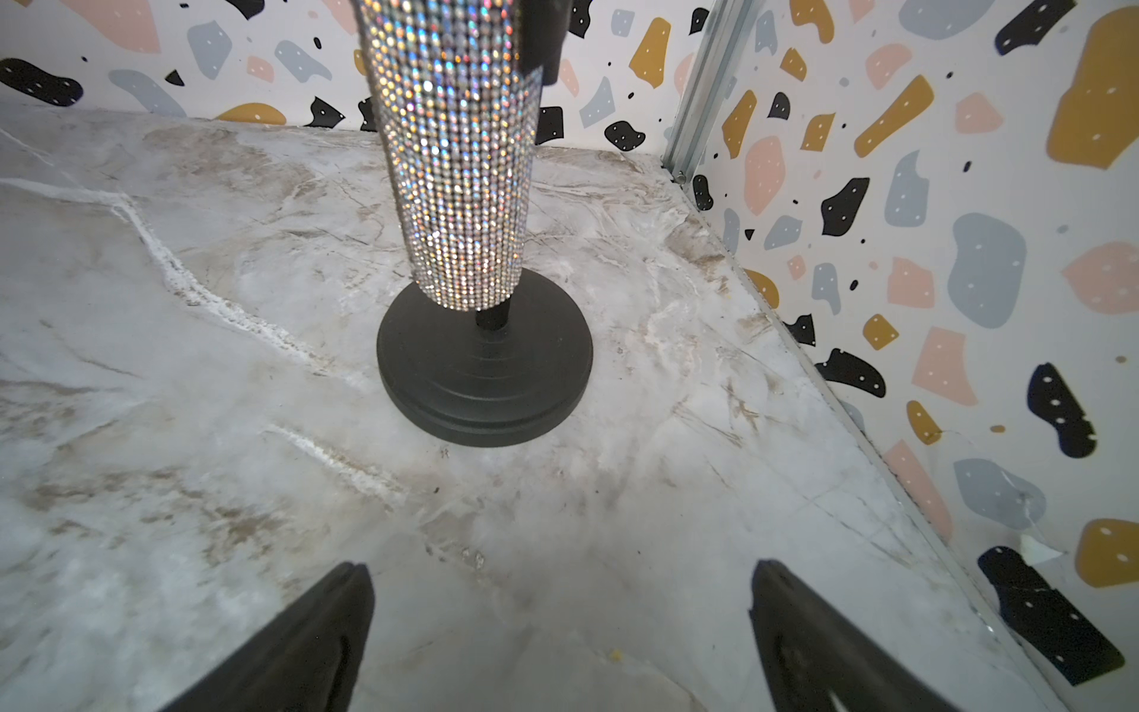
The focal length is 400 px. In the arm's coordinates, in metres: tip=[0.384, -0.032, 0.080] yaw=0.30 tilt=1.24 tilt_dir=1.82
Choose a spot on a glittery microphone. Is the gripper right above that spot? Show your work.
Glittery microphone: at (460, 154)
Spot straight below the gripper: (535, 643)
Offset right in the image ≈ -0.034 m
Offset up in the image ≈ 0.065 m
Image right, in the arm's axes = (cos(yaw), sin(yaw)) = (cos(0.30), sin(0.30)) = (0.955, 0.296)
Image up, in the arm's axes = (-sin(yaw), cos(yaw)) = (-0.296, 0.955)
Move = offset right × image right + offset up × image up = -0.034 × (0.955, 0.296) + 0.065 × (-0.296, 0.955) = (-0.052, 0.052) m
Goal = tip + move = (0.384, -0.032) + (-0.052, 0.052) = (0.332, 0.020) m
Length of the move = √((-0.052)² + 0.052²) = 0.074 m
Lined up (within 0.02 m)? 0.074 ≥ 0.02, so no
